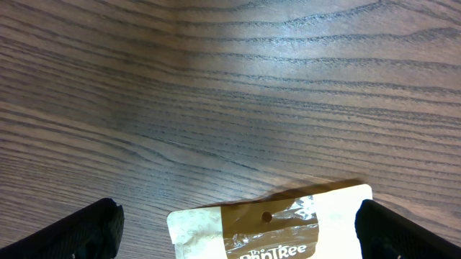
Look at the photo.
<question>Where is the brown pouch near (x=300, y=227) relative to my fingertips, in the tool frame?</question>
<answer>right 5.1 cm, down 6.7 cm and forward 5.1 cm</answer>
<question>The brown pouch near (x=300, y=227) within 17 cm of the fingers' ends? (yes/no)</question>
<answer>yes</answer>
